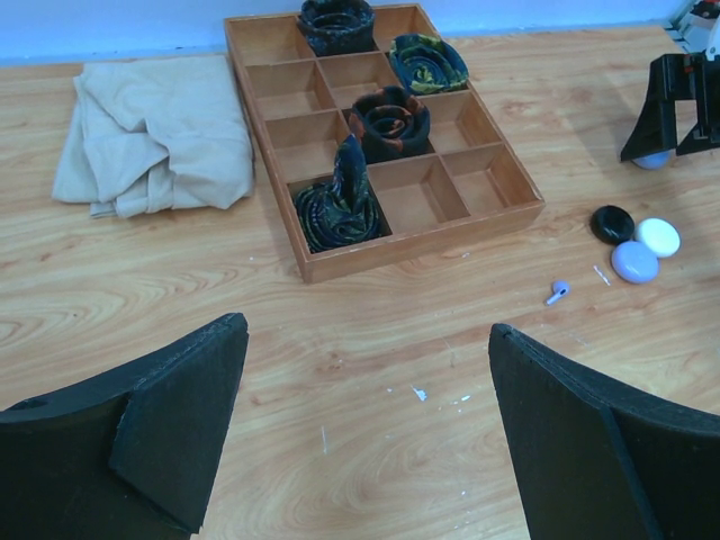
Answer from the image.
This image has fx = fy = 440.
[request] For this image, determine the depth of the lilac earbud at <560, 287>. No need to be exact.
[reply] Somewhere near 457 mm.
[request] To grasp the lilac puck at <636, 263>, what opening width is needed? No need to be exact.
[reply] 50 mm, roughly.
[request] Estimate how far from the lens the lilac puck at <636, 263> is. No need to be exact.
[reply] 471 mm.
